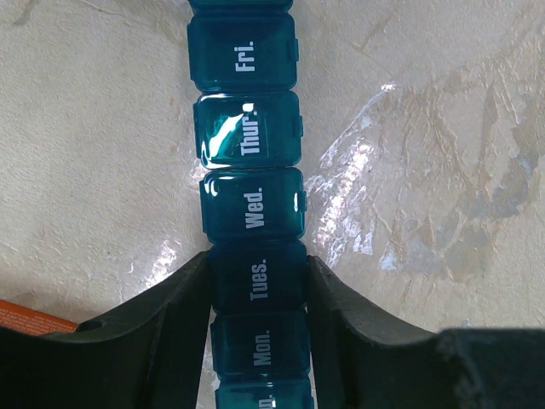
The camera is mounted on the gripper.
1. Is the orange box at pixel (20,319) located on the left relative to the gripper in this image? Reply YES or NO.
YES
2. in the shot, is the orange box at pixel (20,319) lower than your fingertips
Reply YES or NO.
YES
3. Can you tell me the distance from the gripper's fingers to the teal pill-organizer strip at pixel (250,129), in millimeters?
58 mm
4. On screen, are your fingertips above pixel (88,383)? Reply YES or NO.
YES
